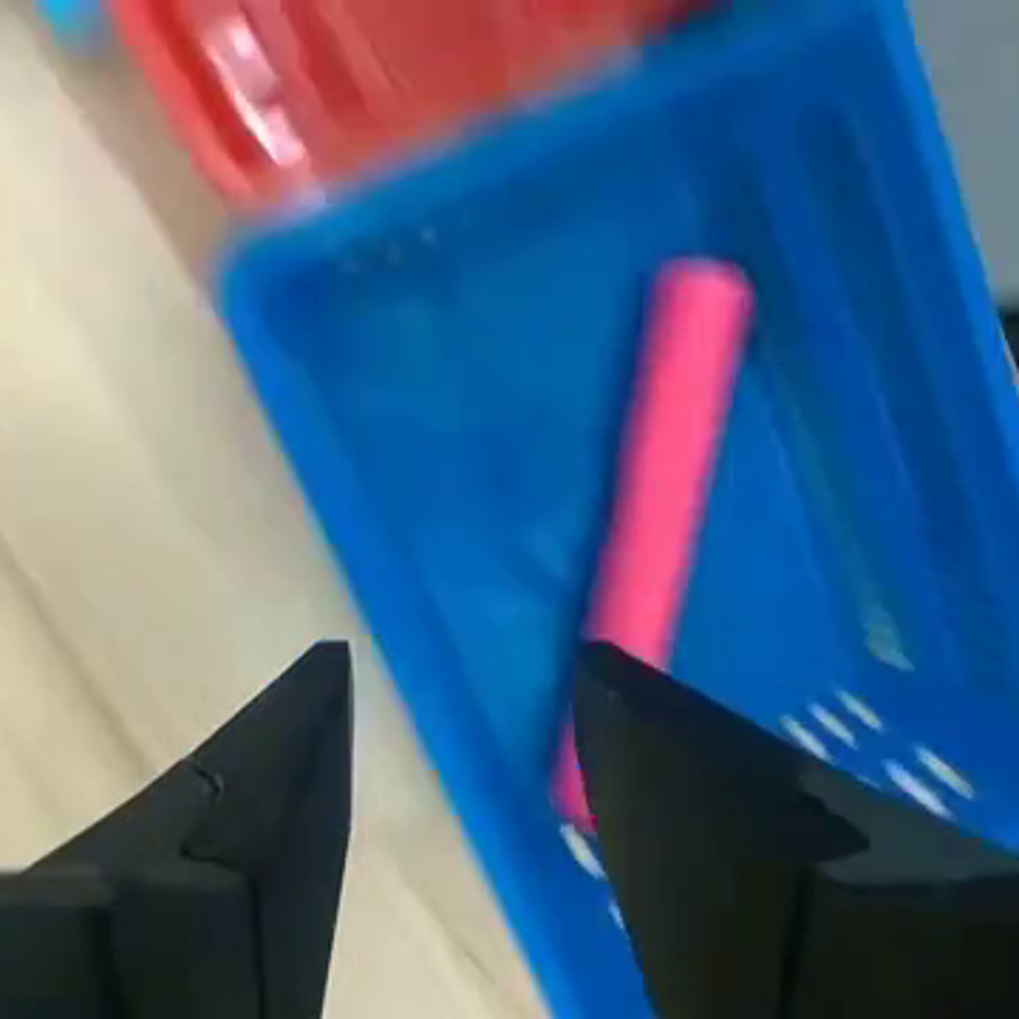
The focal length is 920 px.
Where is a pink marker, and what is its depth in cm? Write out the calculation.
Pixel: (655, 510)
Edges: (622, 450), (708, 469)
Apparent size = sqrt((708 - 622)**2 + (469 - 450)**2) = 88 px
Real size ~ 1.8 cm
Depth = focal length * real size / apparent size = 920 * 1.8 / 88 = 18.8 cm
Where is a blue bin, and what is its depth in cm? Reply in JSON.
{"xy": [400, 369], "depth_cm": 19.3}
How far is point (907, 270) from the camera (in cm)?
15.3
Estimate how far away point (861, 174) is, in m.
0.151
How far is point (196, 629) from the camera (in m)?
0.198
